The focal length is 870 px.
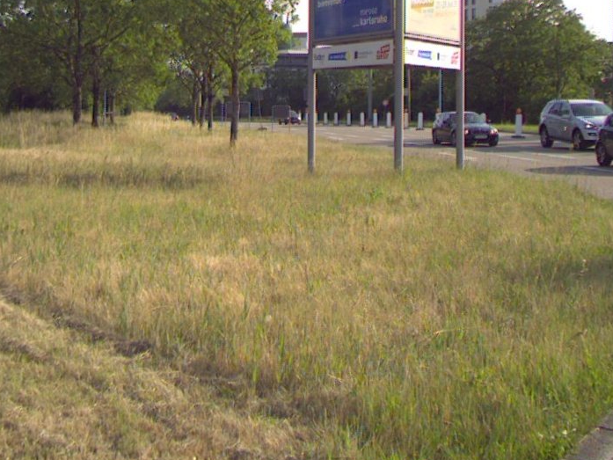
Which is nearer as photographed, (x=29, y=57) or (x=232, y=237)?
(x=232, y=237)

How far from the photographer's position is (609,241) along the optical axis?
9074mm

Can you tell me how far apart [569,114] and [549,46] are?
5228 cm

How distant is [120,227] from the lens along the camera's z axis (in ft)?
27.9

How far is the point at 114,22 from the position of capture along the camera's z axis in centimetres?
3350

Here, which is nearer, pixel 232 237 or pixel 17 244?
pixel 17 244

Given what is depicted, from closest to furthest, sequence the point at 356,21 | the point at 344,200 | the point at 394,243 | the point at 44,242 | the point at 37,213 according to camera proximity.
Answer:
the point at 44,242 < the point at 394,243 < the point at 37,213 < the point at 344,200 < the point at 356,21

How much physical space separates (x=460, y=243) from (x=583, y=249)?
1054 millimetres

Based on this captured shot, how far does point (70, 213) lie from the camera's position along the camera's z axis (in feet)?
29.9

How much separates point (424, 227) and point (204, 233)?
2520mm

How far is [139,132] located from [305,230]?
88.1 ft

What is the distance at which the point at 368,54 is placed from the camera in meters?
17.8

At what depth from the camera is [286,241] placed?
8.81 m

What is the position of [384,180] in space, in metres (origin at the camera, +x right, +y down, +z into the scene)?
(1.27, -0.81, 15.23)

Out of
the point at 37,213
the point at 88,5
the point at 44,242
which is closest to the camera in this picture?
the point at 44,242

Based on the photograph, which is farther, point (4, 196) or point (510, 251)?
point (4, 196)

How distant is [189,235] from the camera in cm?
872

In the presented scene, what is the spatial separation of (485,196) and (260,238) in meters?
5.79

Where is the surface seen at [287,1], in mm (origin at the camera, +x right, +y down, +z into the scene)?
(-689, -7908, 31244)

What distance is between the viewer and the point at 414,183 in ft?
47.7

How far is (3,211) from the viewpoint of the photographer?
9838mm

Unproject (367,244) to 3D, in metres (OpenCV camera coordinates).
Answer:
(0.54, 0.12, 8.48)

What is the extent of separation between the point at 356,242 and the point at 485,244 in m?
1.14
